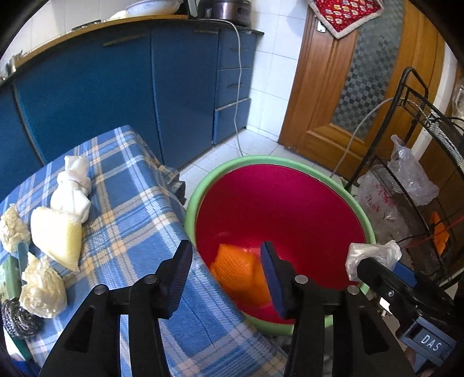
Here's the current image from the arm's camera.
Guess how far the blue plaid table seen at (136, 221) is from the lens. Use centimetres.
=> 15.5 cm
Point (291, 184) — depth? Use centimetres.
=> 29.0 cm
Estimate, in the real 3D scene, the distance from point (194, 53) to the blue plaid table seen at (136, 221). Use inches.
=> 30.0 in
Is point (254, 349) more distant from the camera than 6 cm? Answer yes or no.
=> Yes
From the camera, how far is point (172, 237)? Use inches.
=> 5.8 in
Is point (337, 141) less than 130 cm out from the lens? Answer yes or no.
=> Yes
